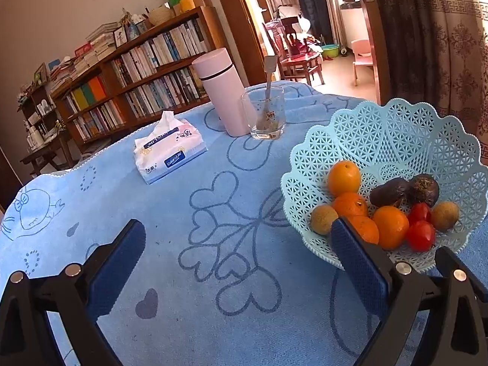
**Question:** How wide do my fingers need to spread to hold the tissue pack near (169,150) (cm)? No need to be exact. Format: JSON
**Answer:** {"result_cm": 12}

**Question:** Along the viewing direction, how far away is the pink flask near (221,90) (cm)? No need to be exact. Format: JSON
**Answer:** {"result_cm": 38}

**Question:** Order the light blue lattice basket near (410,131) and the tissue pack near (169,150) by distance to the camera: which is closest? Format: JSON
**Answer:** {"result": "light blue lattice basket"}

**Question:** How far is the spoon near (266,116) from me, looking through this camera (cm)? No need to be exact. Format: JSON
**Answer:** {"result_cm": 37}

**Question:** What is the depth value of the bookshelf near (135,86) (cm)? No need to be exact. Format: JSON
**Answer:** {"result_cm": 139}

